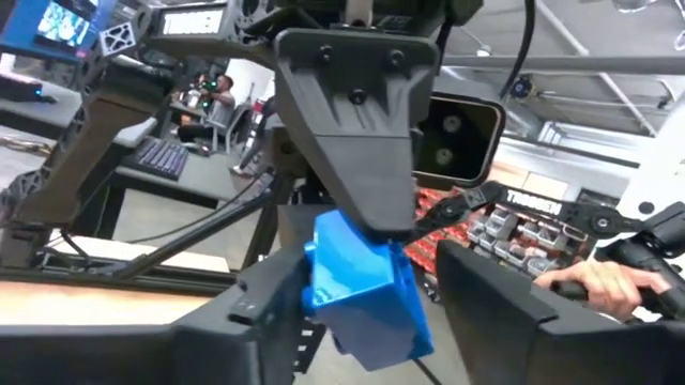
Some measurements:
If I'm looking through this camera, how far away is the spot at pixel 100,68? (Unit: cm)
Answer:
36.5 centimeters
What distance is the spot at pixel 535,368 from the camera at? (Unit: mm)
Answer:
63 millimeters
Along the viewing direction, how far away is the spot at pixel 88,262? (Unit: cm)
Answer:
59.3 centimeters
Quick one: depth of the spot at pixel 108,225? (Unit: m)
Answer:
1.123 meters
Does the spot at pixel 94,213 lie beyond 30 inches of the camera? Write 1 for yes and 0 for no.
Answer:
1
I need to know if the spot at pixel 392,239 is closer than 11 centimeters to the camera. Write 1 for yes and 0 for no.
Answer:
1
